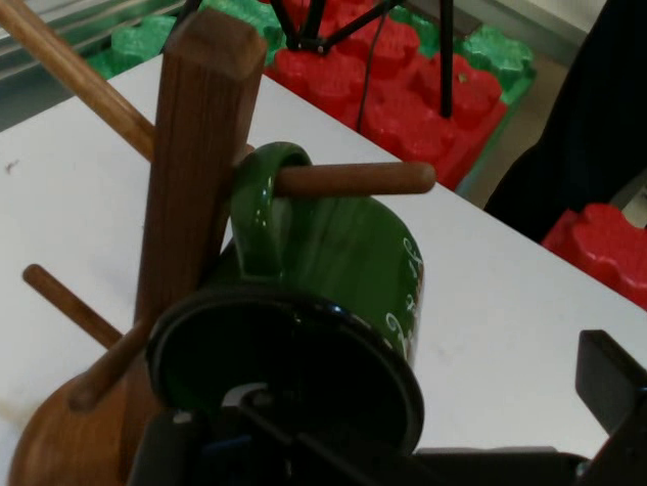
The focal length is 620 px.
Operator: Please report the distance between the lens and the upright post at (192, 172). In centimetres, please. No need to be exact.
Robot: 18 centimeters or so.
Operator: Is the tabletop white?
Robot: Yes, it's white.
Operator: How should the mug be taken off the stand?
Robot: Slide its handle off the peg.
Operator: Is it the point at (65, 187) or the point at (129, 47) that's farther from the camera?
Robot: That would be the point at (129, 47).
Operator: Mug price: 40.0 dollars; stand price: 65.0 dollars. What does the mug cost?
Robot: 40.0 dollars
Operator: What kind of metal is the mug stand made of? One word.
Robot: Wood
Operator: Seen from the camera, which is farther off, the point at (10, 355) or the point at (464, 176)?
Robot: The point at (464, 176) is further.
